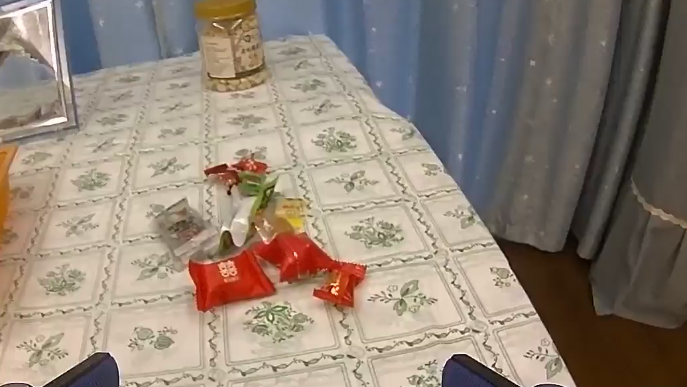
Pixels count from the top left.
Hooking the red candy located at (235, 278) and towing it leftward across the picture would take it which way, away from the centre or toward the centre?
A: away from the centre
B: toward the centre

A

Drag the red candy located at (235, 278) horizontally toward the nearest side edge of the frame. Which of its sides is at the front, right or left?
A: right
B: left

B

